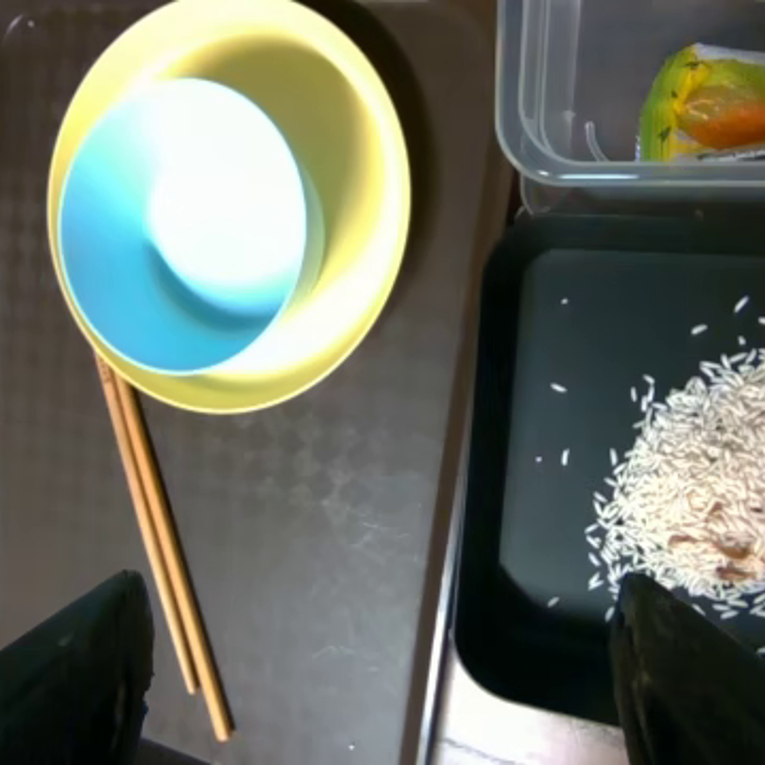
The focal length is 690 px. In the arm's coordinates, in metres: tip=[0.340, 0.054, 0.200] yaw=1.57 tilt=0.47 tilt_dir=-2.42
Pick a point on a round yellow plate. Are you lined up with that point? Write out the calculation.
Round yellow plate: pixel (260, 45)
Going straight down, the gripper lands at: (532, 425)
Gap right in the image ≈ -0.121 m
Gap up in the image ≈ 0.165 m
Image right, in the arm's axes = (cos(yaw), sin(yaw)) = (cos(1.57), sin(1.57)) = (0.001, 1.000)
Image up, in the arm's axes = (-sin(yaw), cos(yaw)) = (-1.000, 0.001)
Move = gap right × image right + gap up × image up = -0.121 × (0.001, 1.000) + 0.165 × (-1.000, 0.001) = (-0.165, -0.121) m
Goal = tip + move = (0.340, 0.054) + (-0.165, -0.121) = (0.175, -0.067) m
Distance to move = √((-0.165)² + (-0.121)²) = 0.205 m
Lined up (within 0.02 m)? 0.205 ≥ 0.02, so no
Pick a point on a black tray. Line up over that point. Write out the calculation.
Black tray: pixel (651, 277)
Going straight down, the gripper lands at: (532, 425)
Gap right in the image ≈ 0.044 m
Gap up in the image ≈ 0.061 m
Image right, in the arm's axes = (cos(yaw), sin(yaw)) = (cos(1.57), sin(1.57)) = (0.001, 1.000)
Image up, in the arm's axes = (-sin(yaw), cos(yaw)) = (-1.000, 0.001)
Move = gap right × image right + gap up × image up = 0.044 × (0.001, 1.000) + 0.061 × (-1.000, 0.001) = (-0.061, 0.044) m
Goal = tip + move = (0.340, 0.054) + (-0.061, 0.044) = (0.279, 0.098) m
Distance to move = √((-0.061)² + 0.044²) = 0.075 m
Lined up already (within 0.02 m)? 0.075 ≥ 0.02, so no
